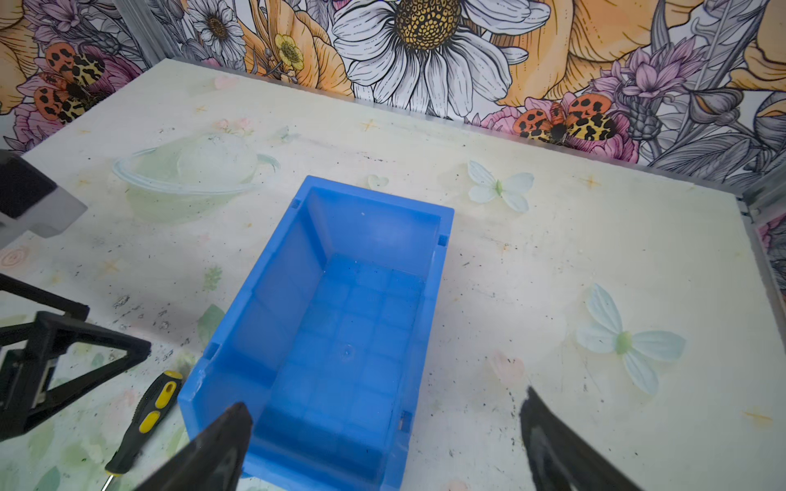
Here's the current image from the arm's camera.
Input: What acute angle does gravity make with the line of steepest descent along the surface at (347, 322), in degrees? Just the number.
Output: 88
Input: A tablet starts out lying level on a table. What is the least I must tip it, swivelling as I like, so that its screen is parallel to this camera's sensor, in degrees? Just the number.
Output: 34
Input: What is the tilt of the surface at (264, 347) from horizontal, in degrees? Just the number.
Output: 89
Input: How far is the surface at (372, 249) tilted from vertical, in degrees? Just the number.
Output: 2
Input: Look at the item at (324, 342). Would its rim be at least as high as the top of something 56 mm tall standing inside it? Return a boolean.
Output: True
